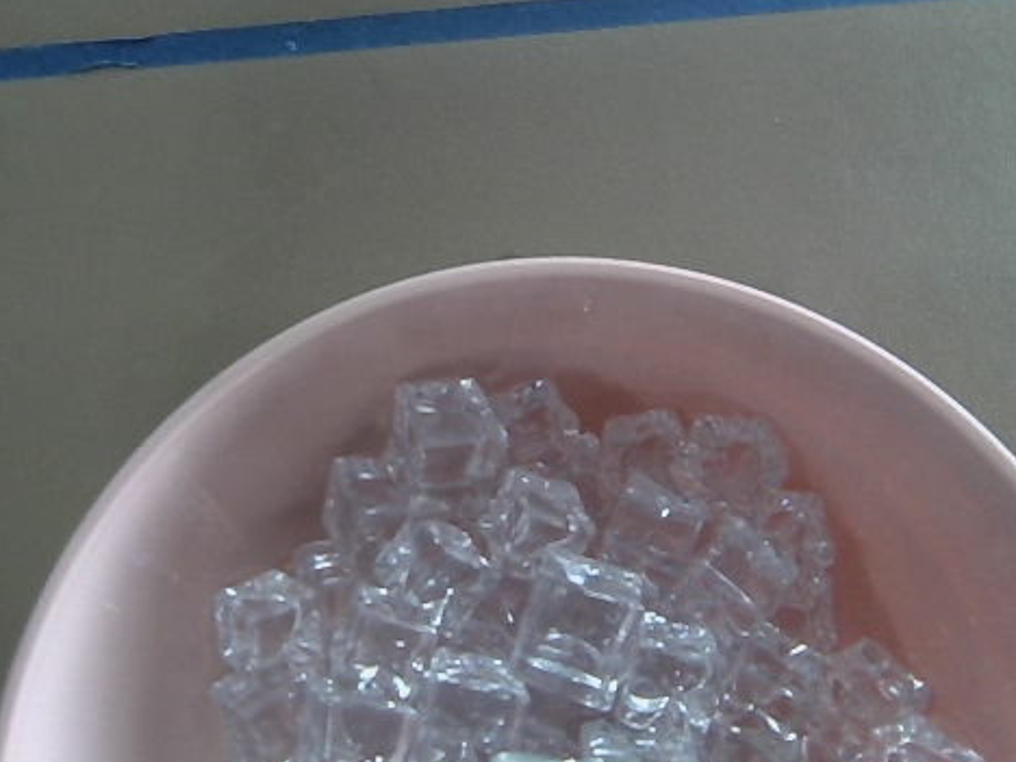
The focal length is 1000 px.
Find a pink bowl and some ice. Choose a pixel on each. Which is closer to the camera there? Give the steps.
Pink bowl: at (964, 569), depth ≈ 19.8 cm
Ice: at (578, 628), depth ≈ 22.4 cm
Compare the depths: 19.8 < 22.4
Closer to the camera: pink bowl
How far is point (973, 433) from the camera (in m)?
0.171
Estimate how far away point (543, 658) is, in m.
0.223
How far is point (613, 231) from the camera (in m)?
0.283
